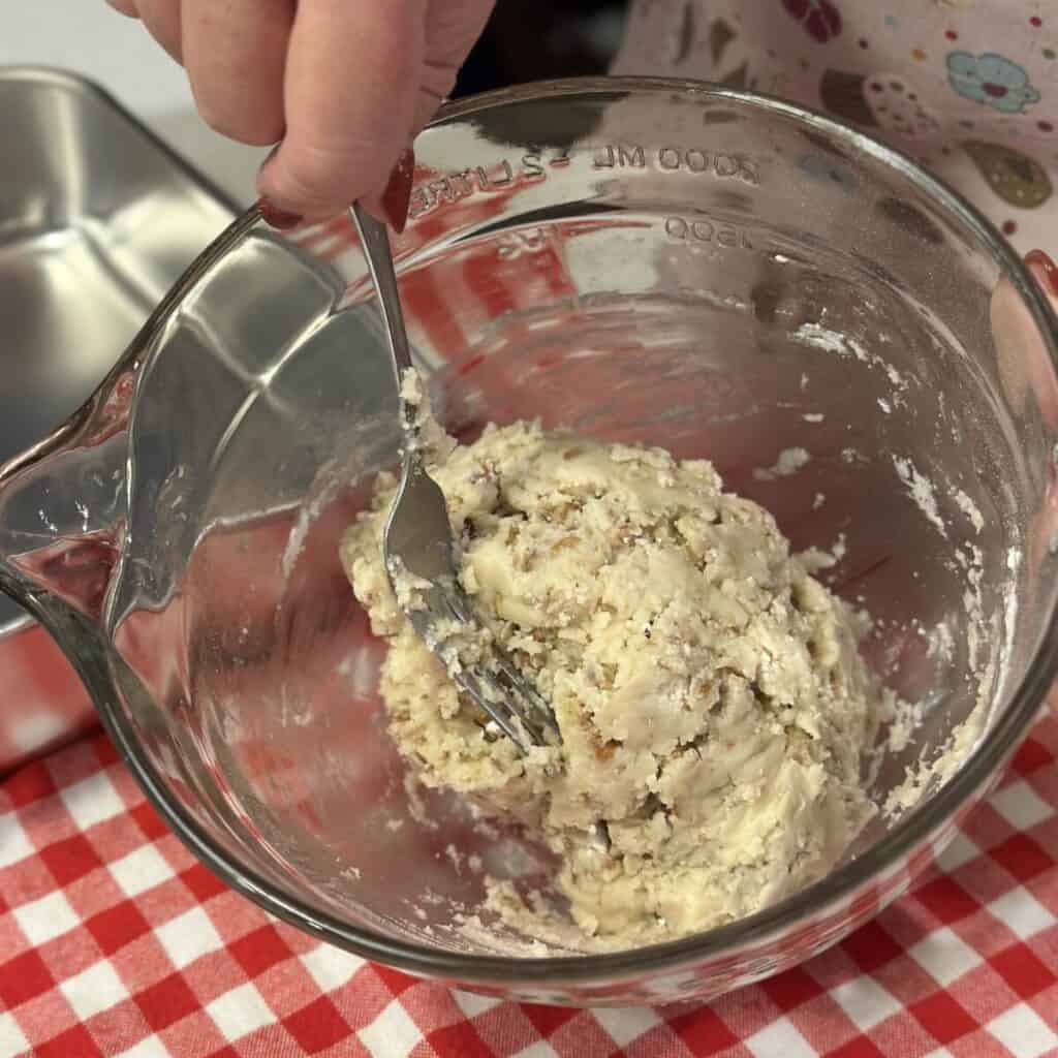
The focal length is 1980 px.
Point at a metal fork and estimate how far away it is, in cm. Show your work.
Pixel: (434, 545)
Edge pixels: (349, 211), (523, 748)
Size in the image = √((523 - 349)² + (748 - 211)²) = 564 px
True size ≈ 13.1 cm
Depth = focal length · true size / size in the image = 1980 · 13.1 / 564 = 46.0 cm
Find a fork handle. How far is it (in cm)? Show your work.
Pixel: (385, 291)
Edge pixels: (358, 203), (412, 421)
Size in the image = √((412 - 358)² + (421 - 203)²) = 225 px
True size ≈ 4.9 cm
Depth = focal length · true size / size in the image = 1980 · 4.9 / 225 = 43.1 cm
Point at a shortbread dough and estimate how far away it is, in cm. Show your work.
Pixel: (638, 680)
Edge pixels: (435, 439), (799, 888)
Size in the image = √((799 - 435)² + (888 - 439)²) = 578 px
True size ≈ 13.3 cm
Depth = focal length · true size / size in the image = 1980 · 13.3 / 578 = 45.6 cm
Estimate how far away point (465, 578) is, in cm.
46.1
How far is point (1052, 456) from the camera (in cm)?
41.2
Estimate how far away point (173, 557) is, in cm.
45.3
